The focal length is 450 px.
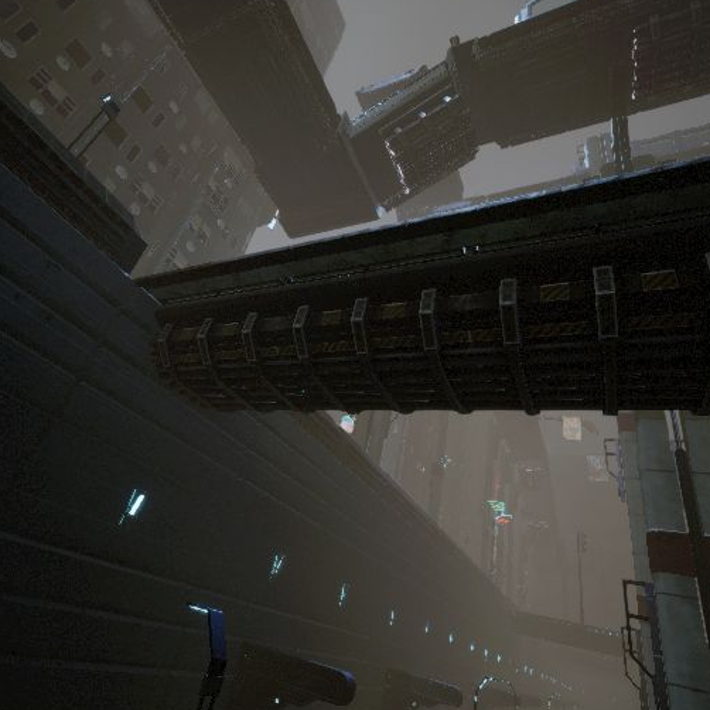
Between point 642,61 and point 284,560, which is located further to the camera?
point 642,61

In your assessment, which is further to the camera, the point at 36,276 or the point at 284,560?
the point at 284,560

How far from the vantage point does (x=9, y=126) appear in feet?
29.6

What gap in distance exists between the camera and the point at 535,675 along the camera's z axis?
67075 mm

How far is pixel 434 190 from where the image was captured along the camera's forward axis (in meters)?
40.8

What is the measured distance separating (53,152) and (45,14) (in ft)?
50.1

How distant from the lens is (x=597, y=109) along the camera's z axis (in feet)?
71.9

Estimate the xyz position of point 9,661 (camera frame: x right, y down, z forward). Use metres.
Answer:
(-6.44, 5.69, 8.31)

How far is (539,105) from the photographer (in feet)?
73.0

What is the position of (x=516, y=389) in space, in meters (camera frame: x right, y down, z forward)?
(2.96, 0.62, 8.47)

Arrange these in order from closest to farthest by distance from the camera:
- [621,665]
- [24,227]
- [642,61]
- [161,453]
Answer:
1. [24,227]
2. [161,453]
3. [642,61]
4. [621,665]

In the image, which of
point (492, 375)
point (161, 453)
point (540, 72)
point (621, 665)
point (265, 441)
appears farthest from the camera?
point (621, 665)

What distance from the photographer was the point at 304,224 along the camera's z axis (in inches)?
1064

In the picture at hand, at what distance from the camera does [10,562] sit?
836 centimetres

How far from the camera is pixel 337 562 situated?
1955cm

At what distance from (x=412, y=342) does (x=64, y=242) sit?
307 inches

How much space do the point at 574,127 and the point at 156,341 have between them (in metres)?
23.5

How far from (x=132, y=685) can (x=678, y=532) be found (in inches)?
579

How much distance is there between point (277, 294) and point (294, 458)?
877cm

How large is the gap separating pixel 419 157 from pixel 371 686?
25508mm

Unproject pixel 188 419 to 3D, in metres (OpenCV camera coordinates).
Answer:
(-4.61, 1.77, 12.39)

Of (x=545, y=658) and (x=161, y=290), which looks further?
(x=545, y=658)

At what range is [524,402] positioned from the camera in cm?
853
